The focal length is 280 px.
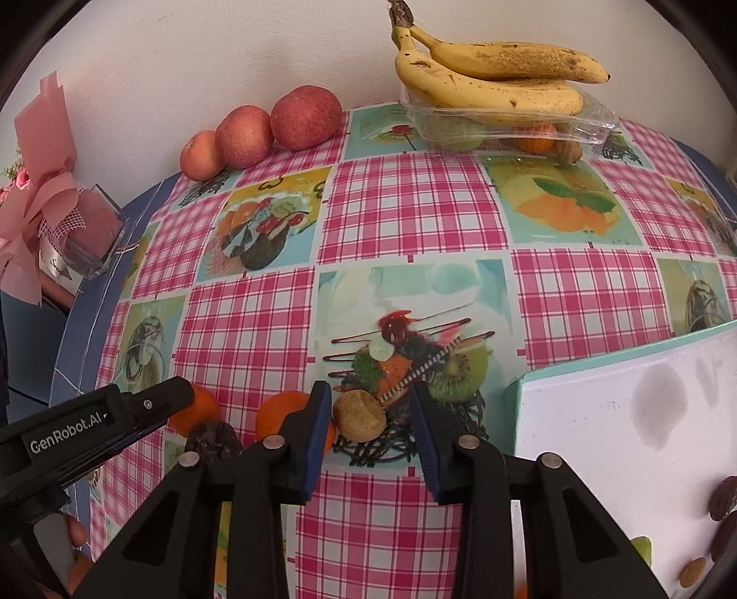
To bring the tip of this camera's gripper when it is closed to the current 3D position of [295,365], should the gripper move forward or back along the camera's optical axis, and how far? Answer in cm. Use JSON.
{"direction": "forward", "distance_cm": 3.3}

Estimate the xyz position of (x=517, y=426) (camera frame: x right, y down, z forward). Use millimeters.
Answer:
(59, 43, 93)

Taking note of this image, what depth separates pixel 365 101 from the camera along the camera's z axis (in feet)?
0.919

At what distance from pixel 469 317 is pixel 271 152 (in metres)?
0.299

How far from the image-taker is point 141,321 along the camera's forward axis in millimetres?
220

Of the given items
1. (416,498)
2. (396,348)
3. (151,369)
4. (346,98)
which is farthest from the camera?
(346,98)

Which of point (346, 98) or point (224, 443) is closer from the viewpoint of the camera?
point (224, 443)

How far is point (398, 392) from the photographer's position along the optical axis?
0.142 meters

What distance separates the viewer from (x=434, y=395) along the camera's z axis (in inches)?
5.38

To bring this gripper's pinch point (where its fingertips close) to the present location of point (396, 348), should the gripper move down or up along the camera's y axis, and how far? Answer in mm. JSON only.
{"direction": "up", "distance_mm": 19}

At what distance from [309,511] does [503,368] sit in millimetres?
129

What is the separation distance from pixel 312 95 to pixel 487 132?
7.07 inches

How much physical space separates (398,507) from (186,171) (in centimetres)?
41.0

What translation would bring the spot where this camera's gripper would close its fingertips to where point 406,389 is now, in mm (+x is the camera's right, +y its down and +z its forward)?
(19, 1, 13)

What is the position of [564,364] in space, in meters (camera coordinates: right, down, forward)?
(0.083, 0.020, 0.097)

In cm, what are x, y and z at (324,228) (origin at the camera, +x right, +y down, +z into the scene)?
(-3.1, -6.4, 19.7)

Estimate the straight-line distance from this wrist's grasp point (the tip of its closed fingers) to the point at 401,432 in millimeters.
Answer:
28

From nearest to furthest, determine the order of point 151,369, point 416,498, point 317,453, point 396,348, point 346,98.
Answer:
point 317,453 → point 416,498 → point 396,348 → point 151,369 → point 346,98

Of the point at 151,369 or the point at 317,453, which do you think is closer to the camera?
the point at 317,453

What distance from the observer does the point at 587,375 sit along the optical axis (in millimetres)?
113

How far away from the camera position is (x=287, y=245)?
0.651 ft

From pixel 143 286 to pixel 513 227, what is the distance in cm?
35.6

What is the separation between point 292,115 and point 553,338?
0.290 meters

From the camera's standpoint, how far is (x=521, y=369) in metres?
0.130

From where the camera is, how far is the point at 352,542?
11.3 cm

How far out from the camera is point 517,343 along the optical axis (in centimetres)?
13.6

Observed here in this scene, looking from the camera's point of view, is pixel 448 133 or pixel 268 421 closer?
pixel 268 421
